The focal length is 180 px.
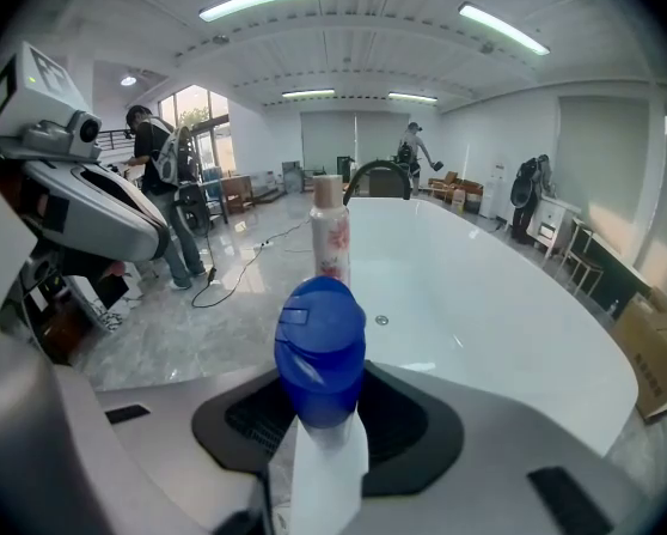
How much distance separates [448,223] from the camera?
3.015ft

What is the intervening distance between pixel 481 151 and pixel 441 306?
480.8 centimetres

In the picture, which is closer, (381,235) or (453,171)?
(381,235)

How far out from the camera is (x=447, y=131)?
13.888ft

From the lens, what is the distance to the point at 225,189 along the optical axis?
3.419 metres

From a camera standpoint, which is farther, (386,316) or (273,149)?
(273,149)

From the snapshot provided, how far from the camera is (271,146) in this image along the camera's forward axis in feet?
16.844

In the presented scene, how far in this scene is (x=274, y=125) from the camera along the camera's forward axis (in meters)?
4.787

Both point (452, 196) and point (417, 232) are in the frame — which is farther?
point (452, 196)

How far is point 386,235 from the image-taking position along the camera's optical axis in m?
1.310

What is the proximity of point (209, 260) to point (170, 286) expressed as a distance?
0.532 metres

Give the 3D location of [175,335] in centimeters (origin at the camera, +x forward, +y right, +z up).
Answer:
(94.7, -107.6, -45.4)

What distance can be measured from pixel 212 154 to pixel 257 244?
6339 millimetres

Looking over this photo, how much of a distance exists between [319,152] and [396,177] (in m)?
4.229

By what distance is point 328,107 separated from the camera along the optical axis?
4461 mm

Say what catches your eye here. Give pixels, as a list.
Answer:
- blue flip cap (322,335)

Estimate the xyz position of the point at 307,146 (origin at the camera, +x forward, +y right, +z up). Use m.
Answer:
(5.092, -0.806, 3.807)

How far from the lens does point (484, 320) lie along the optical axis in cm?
61.0
